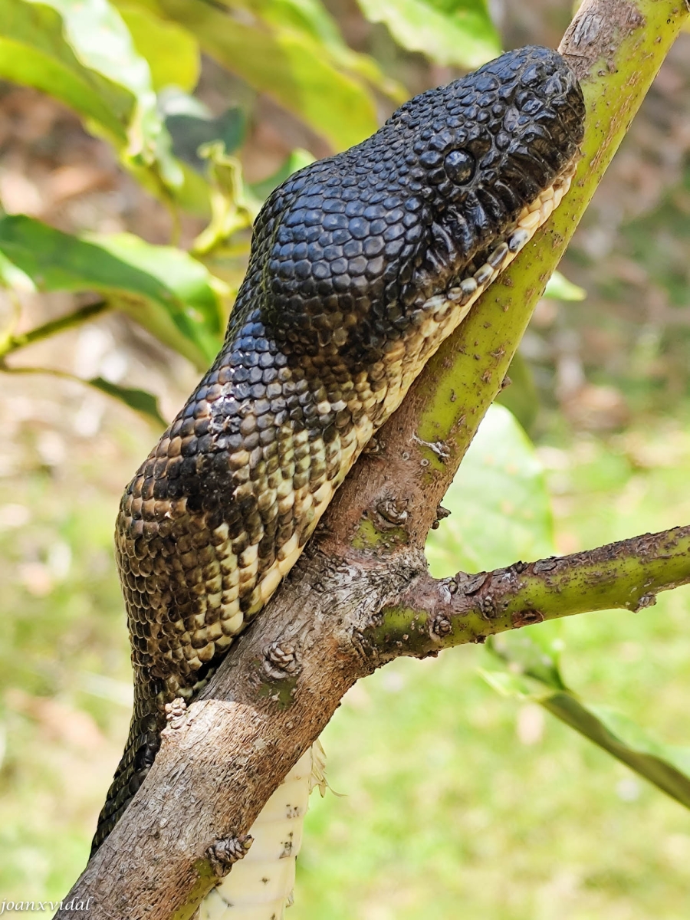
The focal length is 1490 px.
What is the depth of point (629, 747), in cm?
30.4
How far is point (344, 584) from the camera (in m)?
0.263
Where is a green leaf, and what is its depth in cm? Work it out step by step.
Pixel: (493, 503)
Edges: (473, 570), (515, 420)
Apparent size = √((515 - 473)² + (570 - 420)²) = 156 px
Physical size ≈ 3.5 cm
Depth = focal length · physical size / apparent size = 1490 · 3.5 / 156 = 33.4 cm
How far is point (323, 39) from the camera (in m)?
0.407
